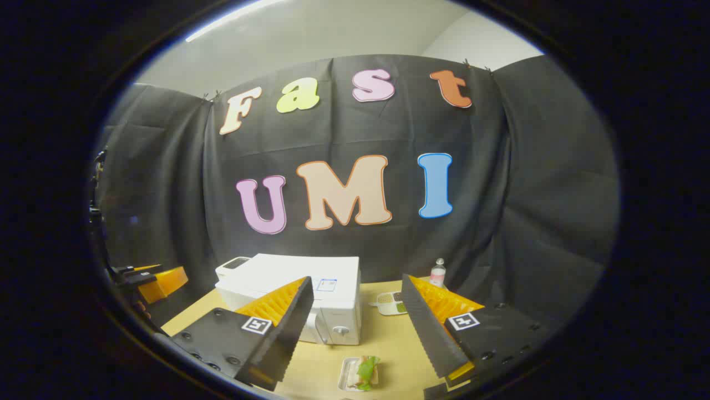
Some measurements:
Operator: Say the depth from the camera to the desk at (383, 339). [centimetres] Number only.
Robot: 39.8
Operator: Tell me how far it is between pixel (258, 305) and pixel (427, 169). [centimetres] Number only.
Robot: 70.1
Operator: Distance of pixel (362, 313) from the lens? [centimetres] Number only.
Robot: 54.8
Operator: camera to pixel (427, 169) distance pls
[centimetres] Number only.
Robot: 65.0
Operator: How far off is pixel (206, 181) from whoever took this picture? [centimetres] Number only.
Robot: 70.3
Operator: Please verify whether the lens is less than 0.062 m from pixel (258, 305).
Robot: no
